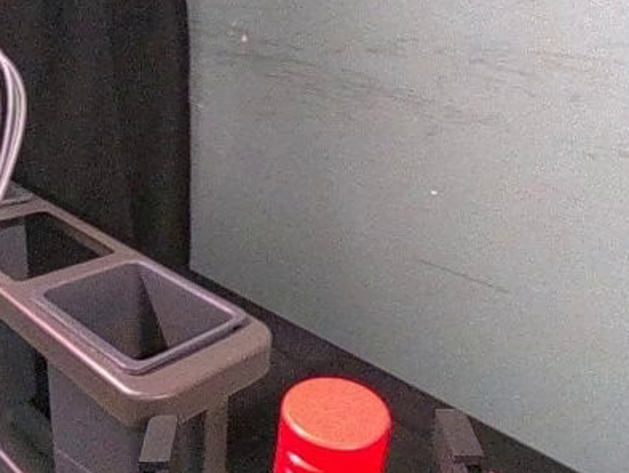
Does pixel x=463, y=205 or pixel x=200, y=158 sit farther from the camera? Pixel x=200, y=158
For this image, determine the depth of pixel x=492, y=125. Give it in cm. 69.2 cm
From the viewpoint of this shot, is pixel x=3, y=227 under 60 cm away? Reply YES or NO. YES
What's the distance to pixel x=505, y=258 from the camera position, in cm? 72.8 cm
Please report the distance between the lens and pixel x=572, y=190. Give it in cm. 66.2 cm
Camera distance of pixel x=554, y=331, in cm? 71.8 cm
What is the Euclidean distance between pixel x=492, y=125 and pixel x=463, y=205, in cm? 9.9 cm
